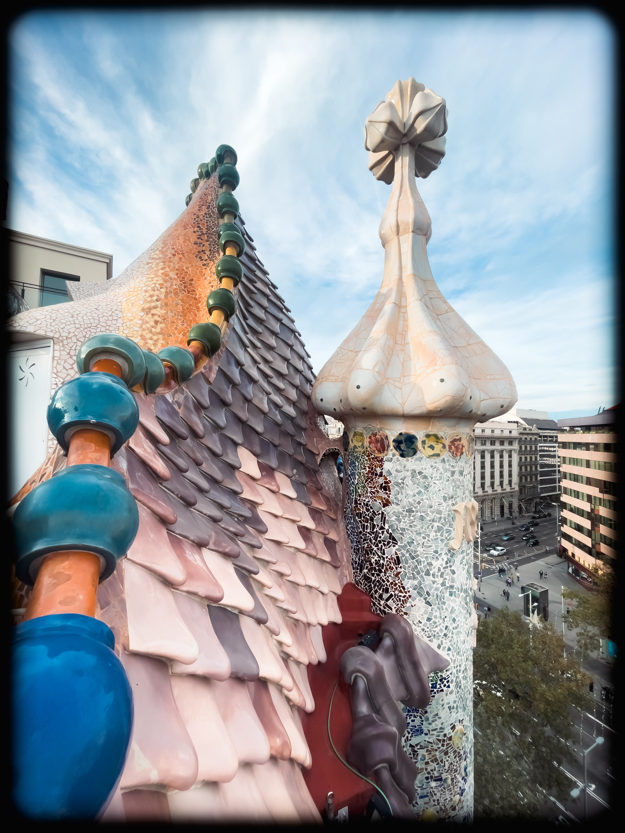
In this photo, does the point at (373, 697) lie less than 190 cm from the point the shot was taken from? No.
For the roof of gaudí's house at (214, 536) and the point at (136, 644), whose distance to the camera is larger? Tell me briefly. Farther: the roof of gaudí's house at (214, 536)
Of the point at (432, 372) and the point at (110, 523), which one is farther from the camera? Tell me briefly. Looks like the point at (432, 372).
